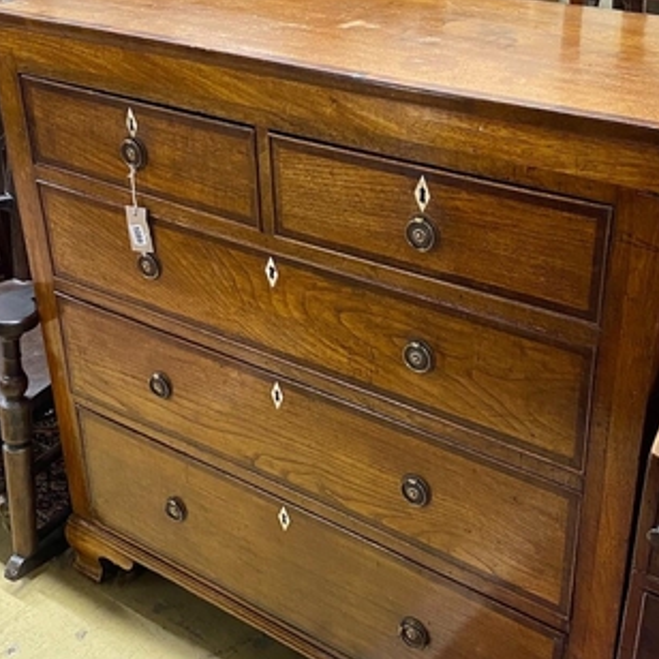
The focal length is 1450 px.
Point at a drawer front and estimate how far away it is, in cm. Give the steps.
Position in the image: (334, 324)
Endpoints: (48, 225), (583, 414)
Apparent span = sqrt((583 - 48)^2 + (414 - 225)^2) = 567 px
Actual span: about 69.9 cm
Depth = focal length * actual span / apparent span = 1450 * 69.9 / 567 = 178.8 cm
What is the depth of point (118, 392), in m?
2.15
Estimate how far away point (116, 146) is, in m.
1.91
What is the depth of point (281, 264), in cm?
181.9
